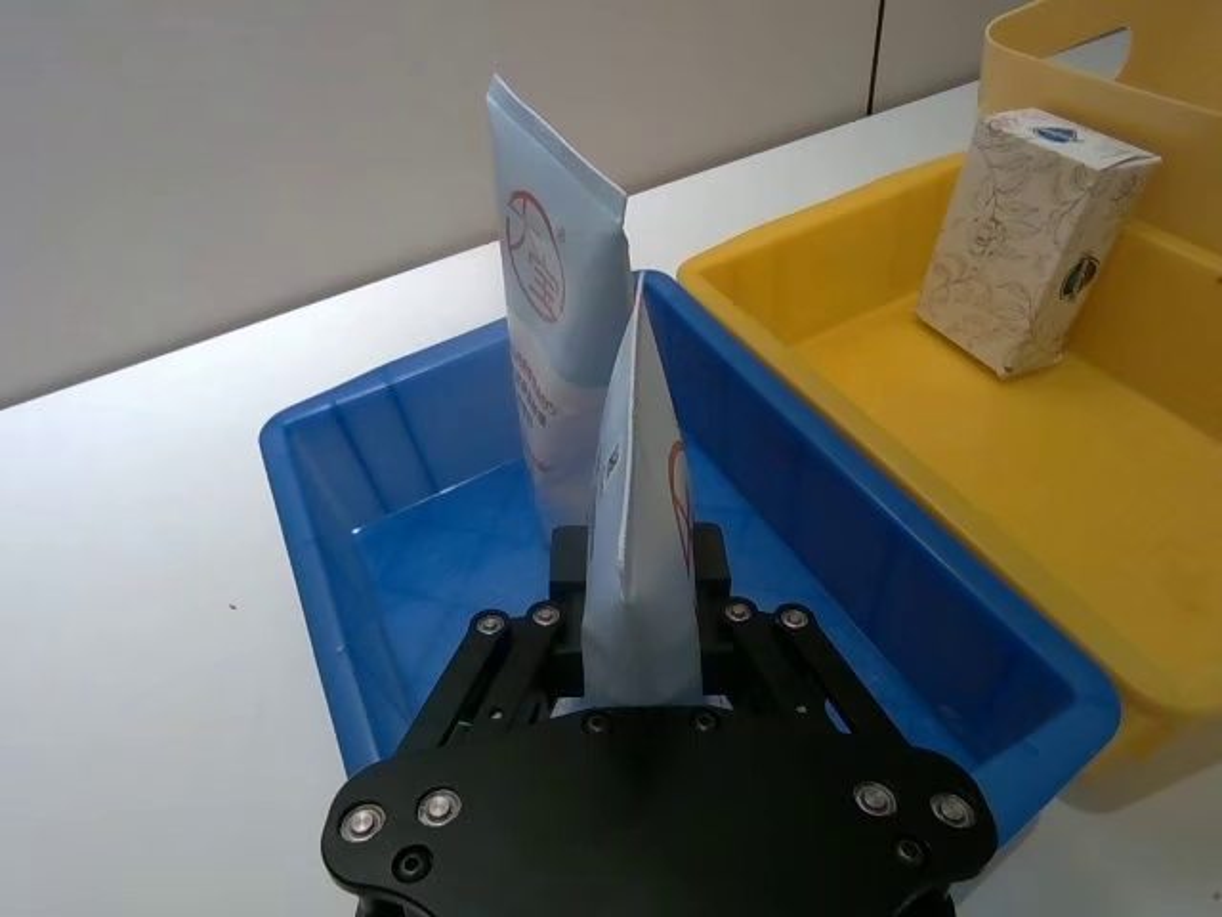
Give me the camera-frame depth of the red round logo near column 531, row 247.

about 21.3 centimeters

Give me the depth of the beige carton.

about 30.0 centimeters

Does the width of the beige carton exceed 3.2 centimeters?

yes

